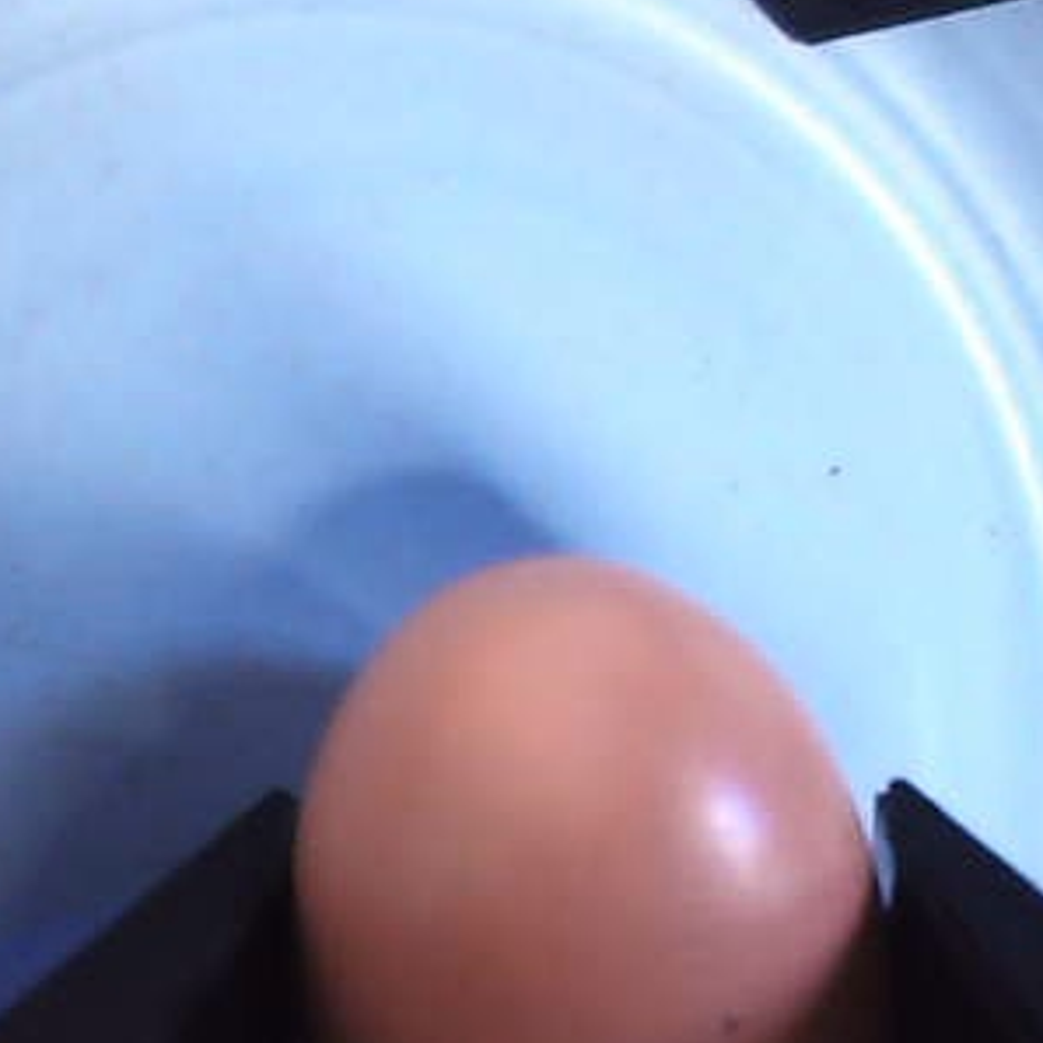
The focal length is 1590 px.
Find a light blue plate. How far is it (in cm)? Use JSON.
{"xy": [145, 152], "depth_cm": 12.3}
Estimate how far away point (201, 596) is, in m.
0.127
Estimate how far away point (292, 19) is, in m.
0.129
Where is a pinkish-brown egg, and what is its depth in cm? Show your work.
Location: (589, 869)
Edge pixels: (302, 922), (876, 922)
Size in pixels = 876 - 302 = 574 px
True size ≈ 3.8 cm
Depth = focal length · true size / size in pixels = 1590 · 3.8 / 574 = 10.5 cm
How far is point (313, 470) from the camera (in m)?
0.132
